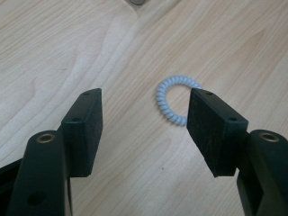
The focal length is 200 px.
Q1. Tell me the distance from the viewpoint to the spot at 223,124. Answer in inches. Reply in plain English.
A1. It's about 3.1 in away.

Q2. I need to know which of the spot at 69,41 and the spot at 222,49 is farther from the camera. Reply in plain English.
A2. It would be the spot at 222,49.

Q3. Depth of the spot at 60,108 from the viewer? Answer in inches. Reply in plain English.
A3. Roughly 6.9 in.

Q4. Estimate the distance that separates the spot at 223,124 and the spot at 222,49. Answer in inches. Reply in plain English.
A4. Somewhere around 7.2 in.

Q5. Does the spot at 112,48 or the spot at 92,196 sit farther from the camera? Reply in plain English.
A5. That's the spot at 112,48.

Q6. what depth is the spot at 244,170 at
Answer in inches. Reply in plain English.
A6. That's 3.0 in.

